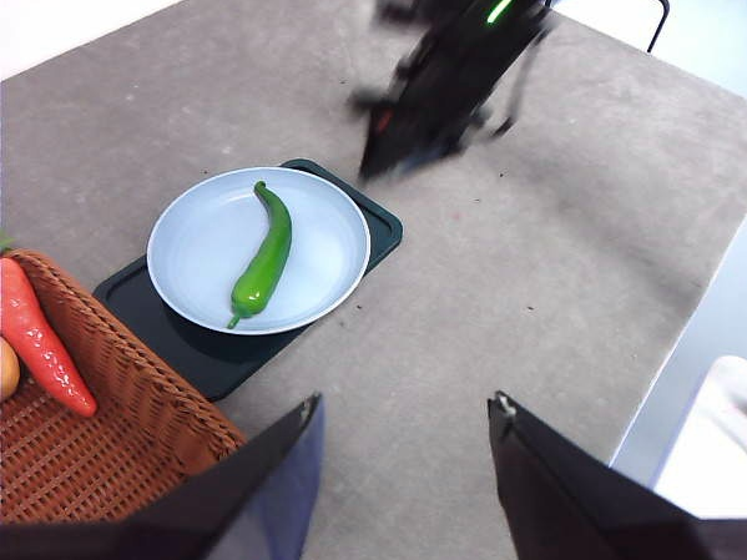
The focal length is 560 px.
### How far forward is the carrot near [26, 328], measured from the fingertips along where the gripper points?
roughly 28.0 cm

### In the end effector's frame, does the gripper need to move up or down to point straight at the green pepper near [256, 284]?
down

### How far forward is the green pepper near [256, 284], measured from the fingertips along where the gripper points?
roughly 36.2 cm

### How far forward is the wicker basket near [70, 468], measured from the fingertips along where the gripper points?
roughly 23.2 cm

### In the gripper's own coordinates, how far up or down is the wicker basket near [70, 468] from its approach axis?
down 19.2 cm

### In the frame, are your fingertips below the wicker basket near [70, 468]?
no

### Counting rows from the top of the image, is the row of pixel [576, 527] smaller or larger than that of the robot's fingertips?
larger

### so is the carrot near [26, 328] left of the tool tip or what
yes

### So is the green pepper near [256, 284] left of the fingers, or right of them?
left

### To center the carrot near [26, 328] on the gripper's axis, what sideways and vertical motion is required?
left 28.8 cm / down 10.1 cm

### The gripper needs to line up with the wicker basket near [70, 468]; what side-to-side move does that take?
left 24.8 cm

